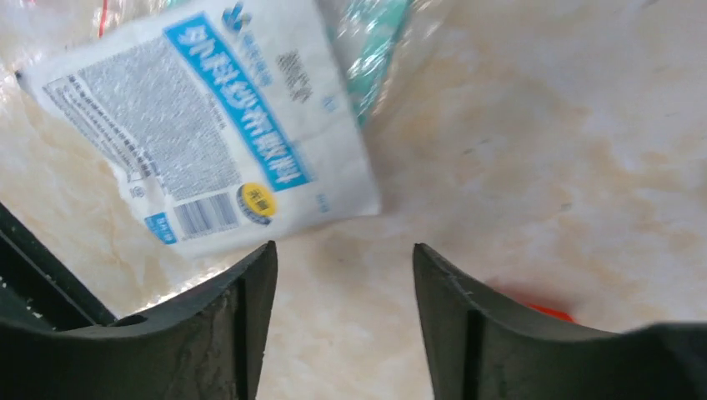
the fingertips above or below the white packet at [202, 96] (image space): below
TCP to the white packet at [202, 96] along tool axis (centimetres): 4
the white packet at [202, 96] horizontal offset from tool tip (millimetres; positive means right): -54
